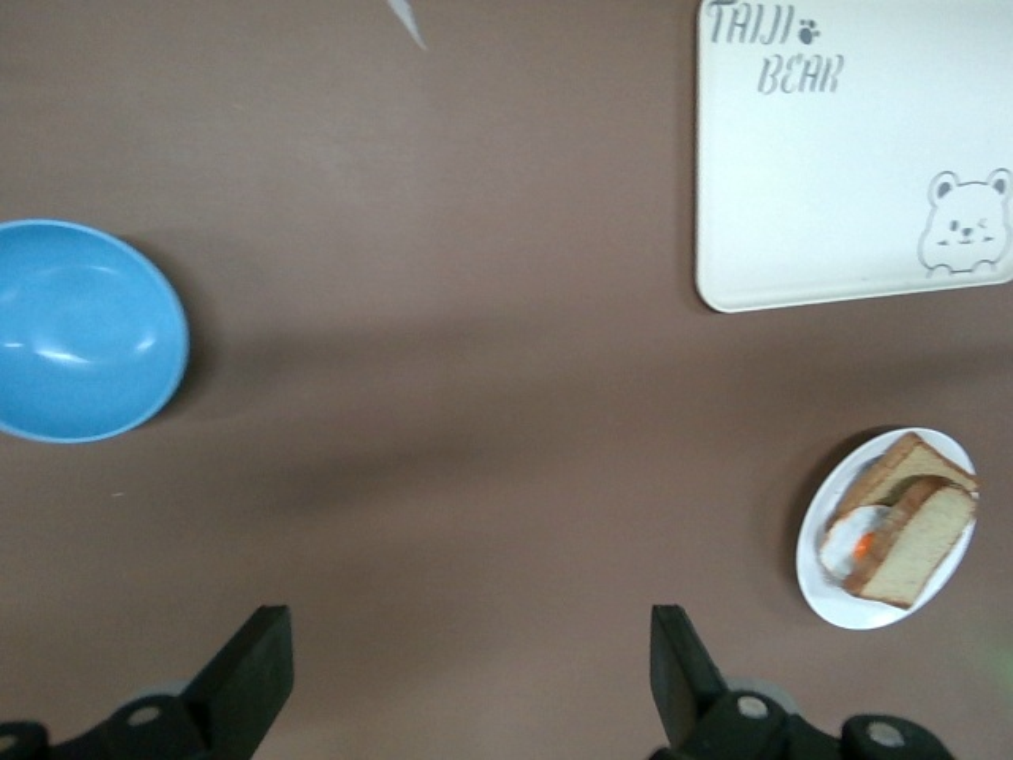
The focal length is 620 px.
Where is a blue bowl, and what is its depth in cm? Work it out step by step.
Location: (92, 323)
Edges: (94, 230), (94, 439)
Size in the image = 439 - 230 = 209 px
Actual size: about 13.4 cm
Distance from the camera = focal length * actual size / size in the image = 620 * 13.4 / 209 = 39.8 cm
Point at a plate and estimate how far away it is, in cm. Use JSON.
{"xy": [831, 602], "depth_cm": 63.2}
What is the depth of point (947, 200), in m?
0.581
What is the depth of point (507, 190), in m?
0.474
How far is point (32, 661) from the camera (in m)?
0.456
